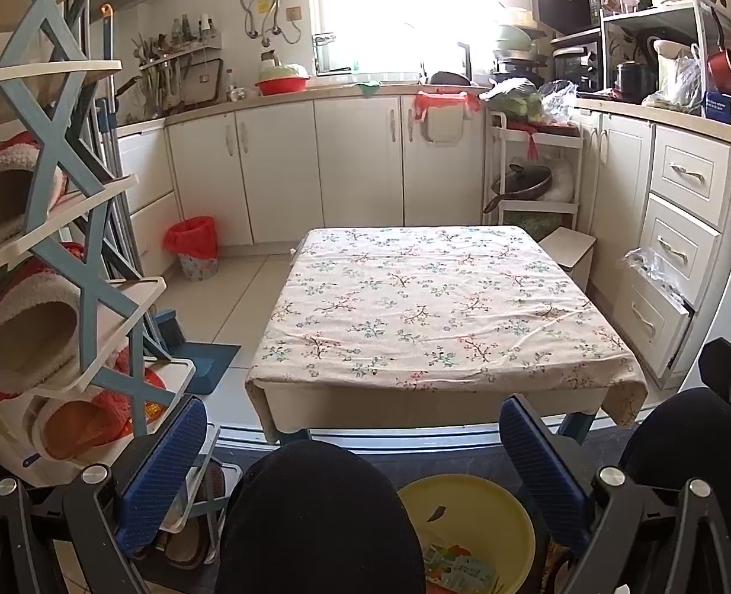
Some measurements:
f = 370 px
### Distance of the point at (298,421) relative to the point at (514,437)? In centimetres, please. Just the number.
38.4

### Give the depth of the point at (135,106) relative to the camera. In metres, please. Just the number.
1.641

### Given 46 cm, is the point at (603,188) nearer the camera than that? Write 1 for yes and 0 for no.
0

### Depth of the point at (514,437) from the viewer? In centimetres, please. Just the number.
9.8

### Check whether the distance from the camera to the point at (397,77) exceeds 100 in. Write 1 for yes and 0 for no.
0

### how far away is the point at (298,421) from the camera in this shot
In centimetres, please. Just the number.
44.0

